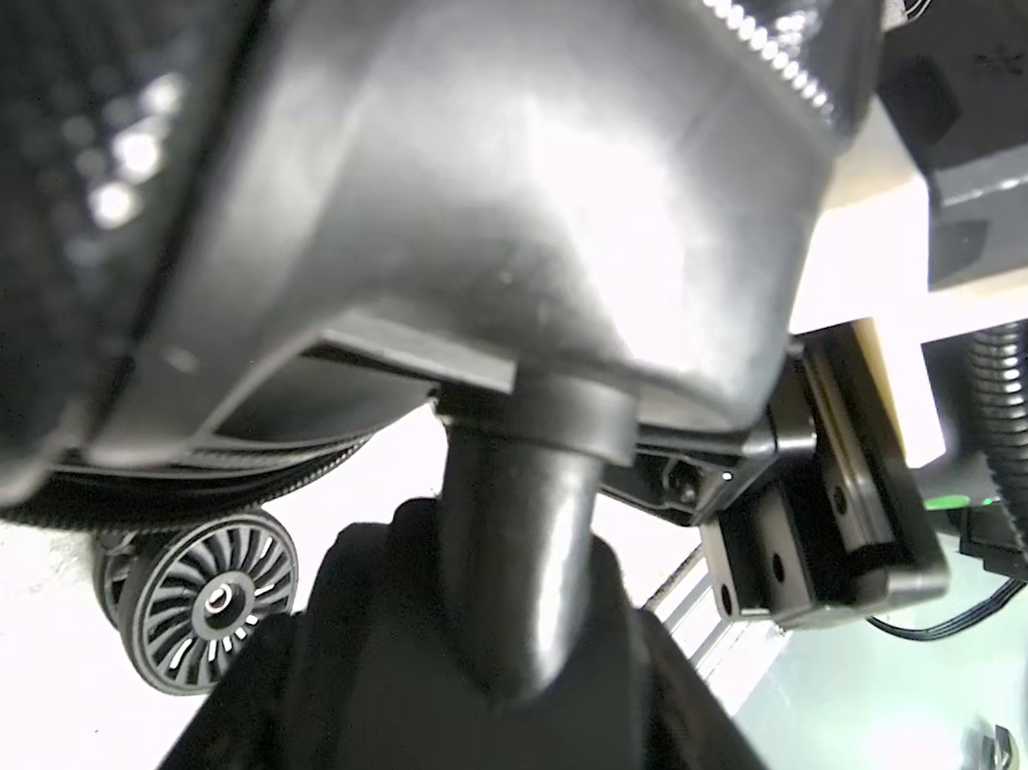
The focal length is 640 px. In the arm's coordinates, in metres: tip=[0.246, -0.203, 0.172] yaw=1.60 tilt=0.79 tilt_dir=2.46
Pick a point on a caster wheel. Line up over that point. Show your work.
Caster wheel: pixel (212, 575)
Spot straight below the gripper: (468, 662)
Error right in the image ≈ -0.005 m
Error up in the image ≈ -0.023 m (measured parallel to the ground, though from here the point appears above the landing spot)
Image right, in the arm's axes = (cos(yaw), sin(yaw)) = (cos(1.60), sin(1.60)) = (-0.029, 1.000)
Image up, in the arm's axes = (-sin(yaw), cos(yaw)) = (-1.000, -0.029)
Move = error right × image right + error up × image up = -0.005 × (-0.029, 1.000) + (-0.023) × (-1.000, -0.029) = (0.023, -0.004) m
Target = tip + move = (0.246, -0.203) + (0.023, -0.004) = (0.269, -0.207) m
Distance to move = √(0.023² + (-0.004)²) = 0.023 m
Lined up already (within 0.02 m)? 0.023 ≥ 0.02, so no
